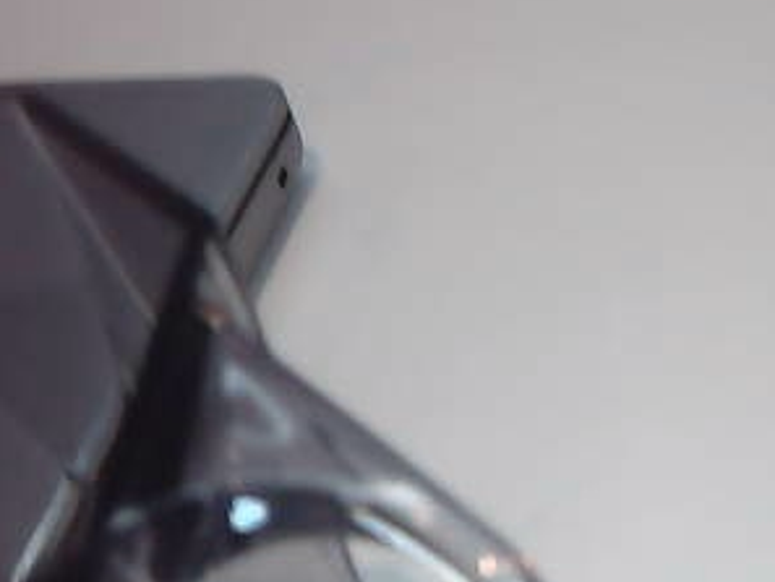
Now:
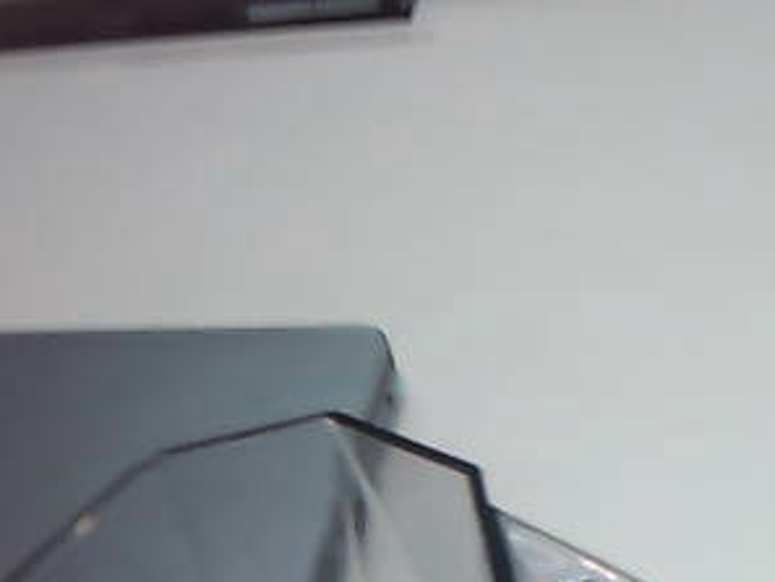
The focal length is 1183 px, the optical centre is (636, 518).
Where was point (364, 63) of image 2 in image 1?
out of view
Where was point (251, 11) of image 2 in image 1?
out of view
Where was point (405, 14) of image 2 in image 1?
out of view
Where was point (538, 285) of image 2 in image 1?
[506, 37]
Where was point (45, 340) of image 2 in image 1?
out of view
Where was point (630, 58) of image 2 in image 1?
out of view
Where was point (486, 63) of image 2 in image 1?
out of view
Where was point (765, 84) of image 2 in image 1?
out of view
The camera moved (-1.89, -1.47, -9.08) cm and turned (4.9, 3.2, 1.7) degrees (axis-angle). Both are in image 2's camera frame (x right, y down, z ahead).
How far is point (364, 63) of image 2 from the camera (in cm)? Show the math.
Same point in image 1: out of view, so can't triangulate
Depth by eye ≈ 49.5 cm
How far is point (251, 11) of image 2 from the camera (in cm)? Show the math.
Same point in image 1: out of view, so can't triangulate
Depth by eye ≈ 53.8 cm
